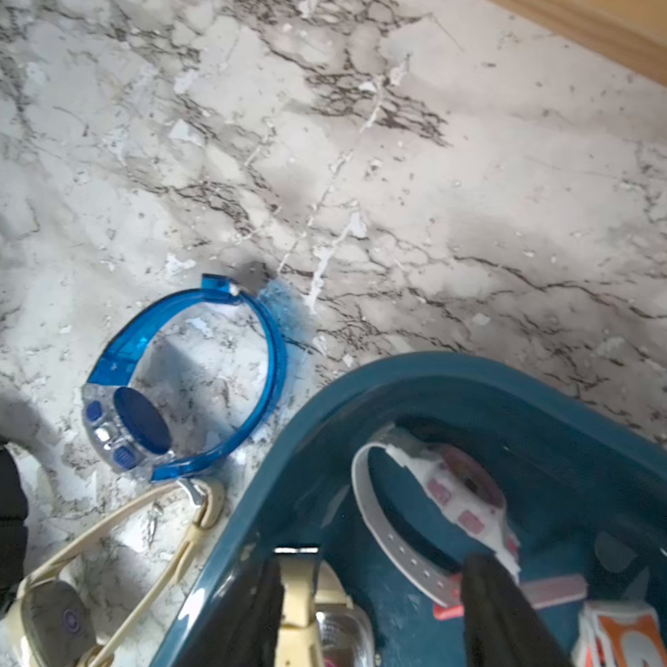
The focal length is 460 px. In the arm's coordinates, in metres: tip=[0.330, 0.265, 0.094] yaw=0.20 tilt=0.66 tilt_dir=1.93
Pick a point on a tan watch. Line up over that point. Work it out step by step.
Tan watch: at (310, 638)
Spot straight below the gripper: (383, 514)
Gap right in the picture ≈ -0.018 m
Gap up in the picture ≈ -0.023 m
Picture right, in the arm's axes = (cos(yaw), sin(yaw)) = (cos(0.20), sin(0.20)) = (0.980, 0.199)
Picture up, in the arm's axes = (-sin(yaw), cos(yaw)) = (-0.199, 0.980)
Move = gap right × picture right + gap up × picture up = -0.018 × (0.980, 0.199) + (-0.023) × (-0.199, 0.980) = (-0.013, -0.026) m
Goal = tip + move = (0.330, 0.265) + (-0.013, -0.026) = (0.317, 0.239) m
Length of the move = √((-0.013)² + (-0.026)²) = 0.029 m
Lined up to begin with (within 0.02 m)? 0.029 ≥ 0.02, so no
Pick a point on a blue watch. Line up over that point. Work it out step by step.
Blue watch: at (128, 429)
Spot straight below the gripper: (383, 514)
Gap right in the picture ≈ -0.091 m
Gap up in the picture ≈ 0.028 m
Picture right, in the arm's axes = (cos(yaw), sin(yaw)) = (cos(0.20), sin(0.20)) = (0.980, 0.199)
Picture up, in the arm's axes = (-sin(yaw), cos(yaw)) = (-0.199, 0.980)
Move = gap right × picture right + gap up × picture up = -0.091 × (0.980, 0.199) + 0.028 × (-0.199, 0.980) = (-0.095, 0.009) m
Goal = tip + move = (0.330, 0.265) + (-0.095, 0.009) = (0.235, 0.274) m
Length of the move = √((-0.095)² + 0.009²) = 0.095 m
Lined up to begin with (within 0.02 m)? 0.095 ≥ 0.02, so no
